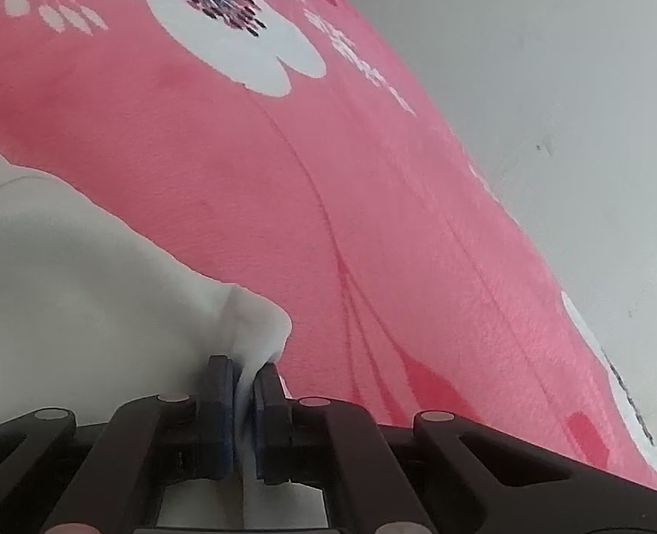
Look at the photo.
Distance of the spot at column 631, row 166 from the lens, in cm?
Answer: 110.7 centimetres
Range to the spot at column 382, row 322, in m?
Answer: 0.237 metres
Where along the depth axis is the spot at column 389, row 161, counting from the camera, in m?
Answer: 0.364 metres
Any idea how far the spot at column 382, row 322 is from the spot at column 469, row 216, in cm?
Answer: 20.8 centimetres
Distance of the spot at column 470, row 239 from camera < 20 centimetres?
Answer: nope
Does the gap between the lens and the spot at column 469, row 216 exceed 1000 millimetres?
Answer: nope
